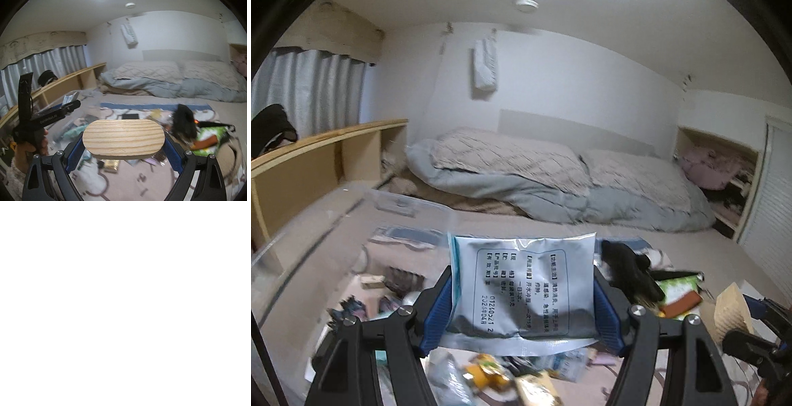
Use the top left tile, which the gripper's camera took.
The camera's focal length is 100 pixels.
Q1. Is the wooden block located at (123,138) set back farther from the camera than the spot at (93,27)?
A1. no

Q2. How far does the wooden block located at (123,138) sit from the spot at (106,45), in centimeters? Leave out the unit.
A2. 144.4

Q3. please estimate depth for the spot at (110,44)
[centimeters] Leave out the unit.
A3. 114.9

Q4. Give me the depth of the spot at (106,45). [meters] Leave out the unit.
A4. 1.174

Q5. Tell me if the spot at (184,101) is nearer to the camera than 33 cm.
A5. no

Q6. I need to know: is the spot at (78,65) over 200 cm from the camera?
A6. no

